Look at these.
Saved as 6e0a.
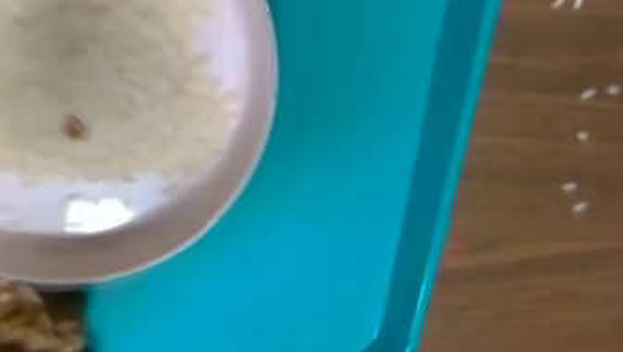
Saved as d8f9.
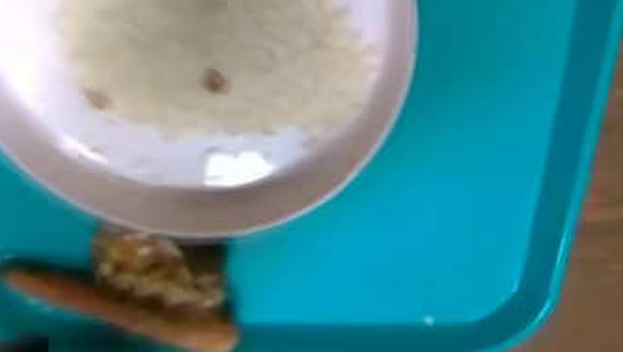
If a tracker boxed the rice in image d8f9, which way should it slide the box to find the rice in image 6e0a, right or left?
left
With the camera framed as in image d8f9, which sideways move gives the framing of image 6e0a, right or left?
right
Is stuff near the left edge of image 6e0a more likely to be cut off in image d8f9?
no
